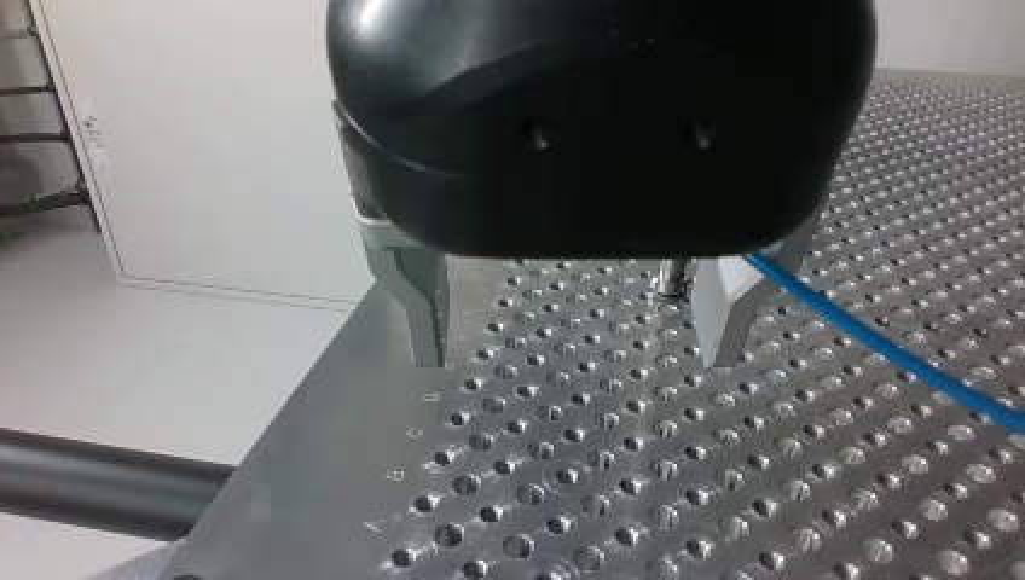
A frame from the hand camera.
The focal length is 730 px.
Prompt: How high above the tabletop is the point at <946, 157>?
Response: roughly 0.000 m

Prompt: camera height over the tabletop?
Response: roughly 0.166 m

